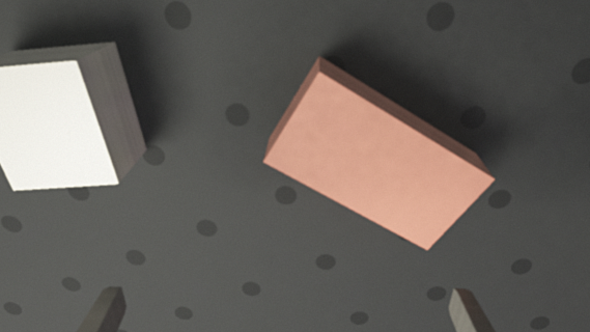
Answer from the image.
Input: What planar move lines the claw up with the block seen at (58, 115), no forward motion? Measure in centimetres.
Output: Left by 5.6 cm and up by 3.8 cm
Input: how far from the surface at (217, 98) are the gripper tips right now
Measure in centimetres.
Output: About 6.0 cm
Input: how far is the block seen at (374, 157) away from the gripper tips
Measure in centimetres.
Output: About 4.2 cm
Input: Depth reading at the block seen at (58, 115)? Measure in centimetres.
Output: About 10.5 cm
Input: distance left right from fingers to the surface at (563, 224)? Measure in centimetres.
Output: Right by 9.0 cm
